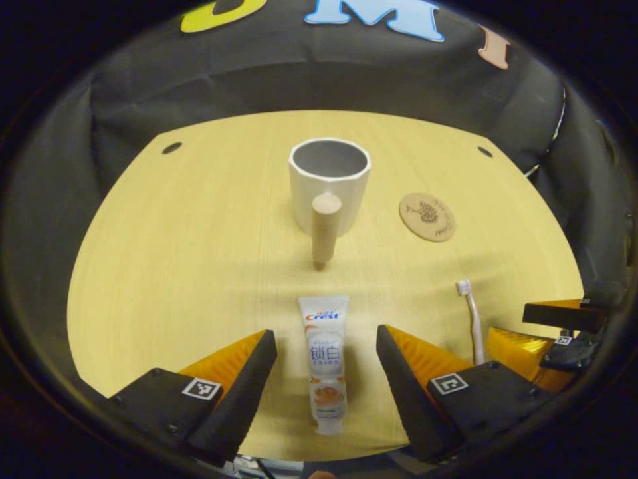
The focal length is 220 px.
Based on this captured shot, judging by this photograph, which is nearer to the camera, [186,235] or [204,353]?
[204,353]

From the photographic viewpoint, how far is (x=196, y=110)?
0.485 metres

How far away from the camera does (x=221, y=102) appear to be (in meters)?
0.482

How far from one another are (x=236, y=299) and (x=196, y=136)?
51.5 cm

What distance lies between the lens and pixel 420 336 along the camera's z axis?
0.202 m

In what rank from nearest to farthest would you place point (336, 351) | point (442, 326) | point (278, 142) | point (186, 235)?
point (336, 351), point (442, 326), point (186, 235), point (278, 142)

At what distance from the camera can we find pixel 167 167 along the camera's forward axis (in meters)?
0.367

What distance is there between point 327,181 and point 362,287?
0.458 feet

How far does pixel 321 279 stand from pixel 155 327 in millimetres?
232

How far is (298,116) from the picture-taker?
0.494 m

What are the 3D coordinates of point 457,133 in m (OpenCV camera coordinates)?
(0.475, -0.422, 0.532)

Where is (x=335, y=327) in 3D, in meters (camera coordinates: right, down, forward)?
(0.016, 0.096, 0.188)

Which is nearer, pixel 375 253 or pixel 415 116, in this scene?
pixel 375 253

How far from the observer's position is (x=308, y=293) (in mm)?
230

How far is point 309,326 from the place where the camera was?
18.9cm

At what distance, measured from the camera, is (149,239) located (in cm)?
26.1

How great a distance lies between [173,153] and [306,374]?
58.3 centimetres

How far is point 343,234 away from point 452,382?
0.773ft

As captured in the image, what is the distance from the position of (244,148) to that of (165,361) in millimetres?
445

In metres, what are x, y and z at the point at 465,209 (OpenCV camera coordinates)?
(0.266, -0.065, 0.317)

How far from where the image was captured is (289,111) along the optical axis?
1.695ft

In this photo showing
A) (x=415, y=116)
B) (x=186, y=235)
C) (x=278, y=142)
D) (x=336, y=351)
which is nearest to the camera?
(x=336, y=351)

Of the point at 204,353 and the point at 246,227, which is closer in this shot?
the point at 204,353
